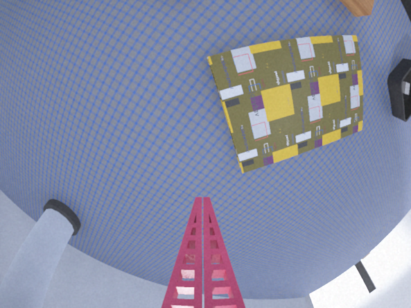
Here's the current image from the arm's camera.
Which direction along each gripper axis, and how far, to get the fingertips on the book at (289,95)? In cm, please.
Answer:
9.6 cm to the right, 5.8 cm up and 9.6 cm forward
